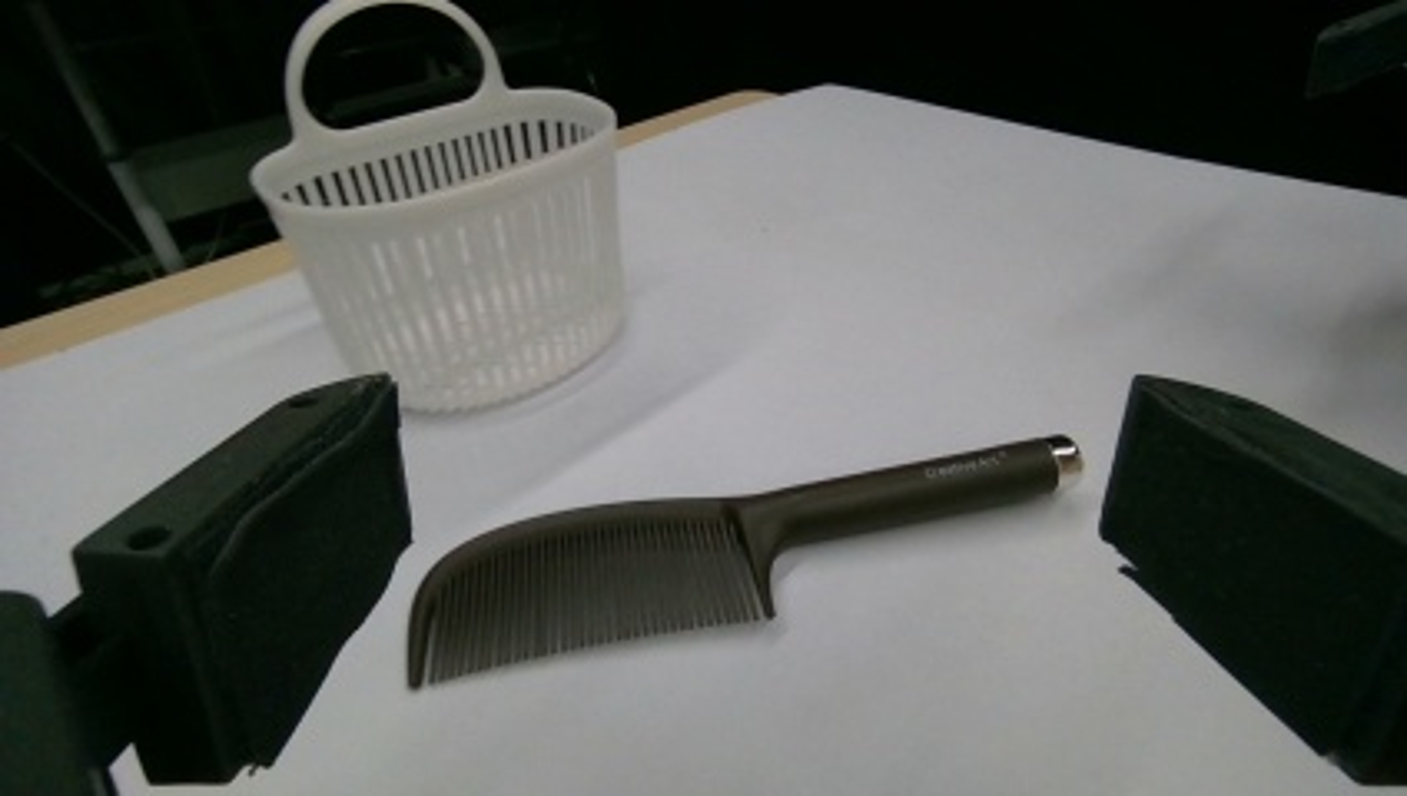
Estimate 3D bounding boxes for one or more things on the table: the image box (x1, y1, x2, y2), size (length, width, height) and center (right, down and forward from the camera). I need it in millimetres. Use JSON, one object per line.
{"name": "black comb", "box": [408, 438, 1082, 690], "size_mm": [214, 44, 20], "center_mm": [18, 44, 227]}

